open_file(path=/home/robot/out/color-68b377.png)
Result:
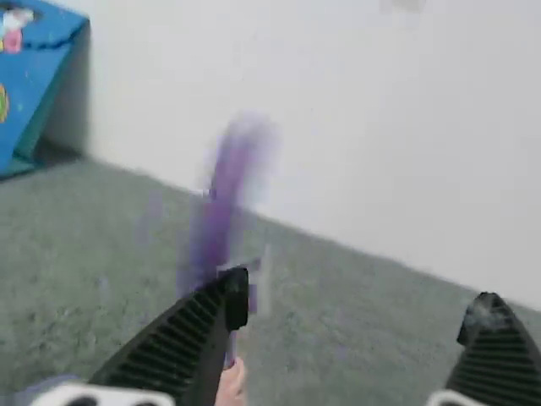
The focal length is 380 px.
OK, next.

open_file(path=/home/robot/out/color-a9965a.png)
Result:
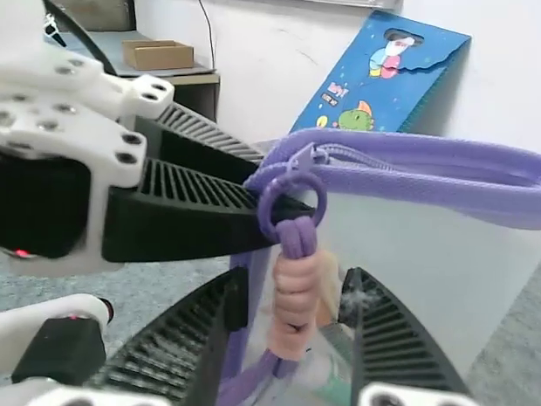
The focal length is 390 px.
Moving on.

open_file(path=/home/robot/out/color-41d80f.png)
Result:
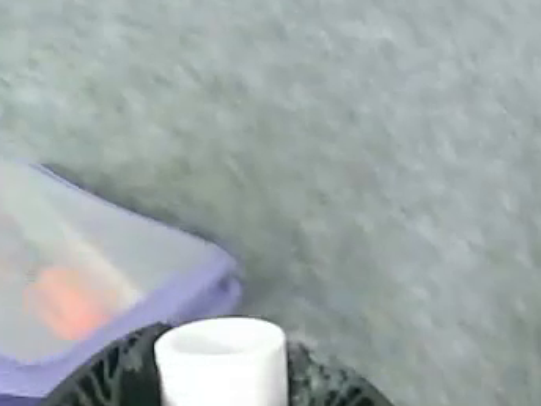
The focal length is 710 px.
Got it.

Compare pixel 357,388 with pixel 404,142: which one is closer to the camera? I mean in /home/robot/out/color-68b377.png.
pixel 357,388
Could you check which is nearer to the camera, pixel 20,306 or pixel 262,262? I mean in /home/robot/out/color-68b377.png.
pixel 20,306
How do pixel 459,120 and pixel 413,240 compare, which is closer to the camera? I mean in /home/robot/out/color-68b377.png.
pixel 459,120
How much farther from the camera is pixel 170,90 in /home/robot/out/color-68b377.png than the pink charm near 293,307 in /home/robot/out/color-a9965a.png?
42.4 centimeters
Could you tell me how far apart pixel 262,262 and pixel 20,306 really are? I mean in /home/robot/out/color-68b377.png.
approx. 25.9 centimeters
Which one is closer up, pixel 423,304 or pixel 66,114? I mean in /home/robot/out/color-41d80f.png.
pixel 423,304
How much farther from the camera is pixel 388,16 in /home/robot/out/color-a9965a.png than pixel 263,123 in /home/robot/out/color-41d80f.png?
24.2 centimeters
